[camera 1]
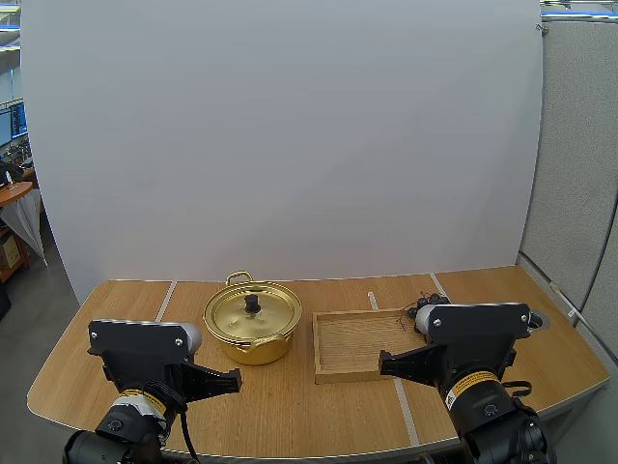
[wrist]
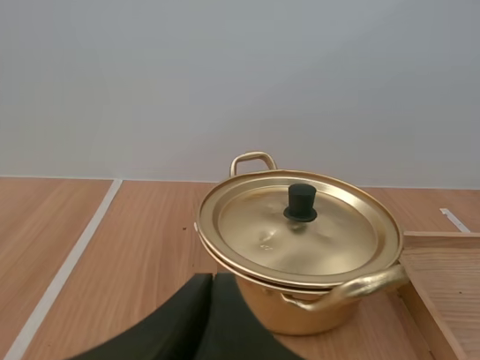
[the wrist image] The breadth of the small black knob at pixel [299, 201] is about 0.8 inches.
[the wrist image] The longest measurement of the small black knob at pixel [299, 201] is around 1.3 inches.
